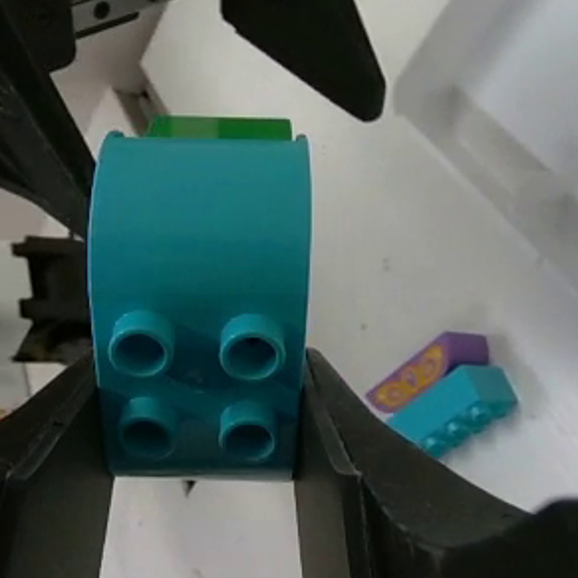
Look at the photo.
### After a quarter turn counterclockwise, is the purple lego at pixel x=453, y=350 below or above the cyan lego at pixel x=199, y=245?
Above.

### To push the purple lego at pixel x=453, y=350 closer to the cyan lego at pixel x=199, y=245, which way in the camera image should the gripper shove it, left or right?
Left.

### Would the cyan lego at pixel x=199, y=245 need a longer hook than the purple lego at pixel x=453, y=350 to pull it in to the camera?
No.

